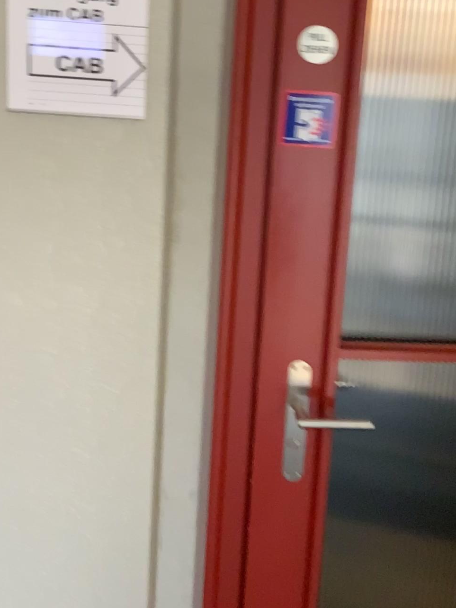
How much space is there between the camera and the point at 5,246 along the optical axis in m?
1.23

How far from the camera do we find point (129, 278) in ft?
4.13

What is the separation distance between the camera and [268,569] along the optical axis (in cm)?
151

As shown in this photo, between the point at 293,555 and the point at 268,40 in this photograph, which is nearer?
the point at 268,40

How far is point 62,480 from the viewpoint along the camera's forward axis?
1.36 meters

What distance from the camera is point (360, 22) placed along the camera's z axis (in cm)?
122

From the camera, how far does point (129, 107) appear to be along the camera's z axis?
1167 millimetres

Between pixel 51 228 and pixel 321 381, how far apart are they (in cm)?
55

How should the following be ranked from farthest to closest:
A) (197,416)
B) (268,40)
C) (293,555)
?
(293,555) → (197,416) → (268,40)

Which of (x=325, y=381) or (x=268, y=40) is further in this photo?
(x=325, y=381)

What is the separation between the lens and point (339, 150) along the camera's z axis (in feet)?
4.15

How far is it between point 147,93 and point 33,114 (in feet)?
0.59

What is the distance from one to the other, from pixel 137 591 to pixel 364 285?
2.67m

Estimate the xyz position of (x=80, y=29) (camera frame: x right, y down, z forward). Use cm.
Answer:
(-23, -42, 113)

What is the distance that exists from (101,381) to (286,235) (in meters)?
0.40

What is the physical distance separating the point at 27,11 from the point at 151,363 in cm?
60

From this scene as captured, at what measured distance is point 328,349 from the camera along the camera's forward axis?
4.51 feet

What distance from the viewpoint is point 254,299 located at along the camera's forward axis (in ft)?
4.45

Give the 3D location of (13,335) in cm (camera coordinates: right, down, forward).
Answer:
(-36, 5, 128)

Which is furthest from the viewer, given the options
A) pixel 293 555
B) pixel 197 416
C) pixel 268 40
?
pixel 293 555

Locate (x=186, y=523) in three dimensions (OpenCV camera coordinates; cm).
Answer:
(-7, 38, 138)

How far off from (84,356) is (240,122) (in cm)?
48
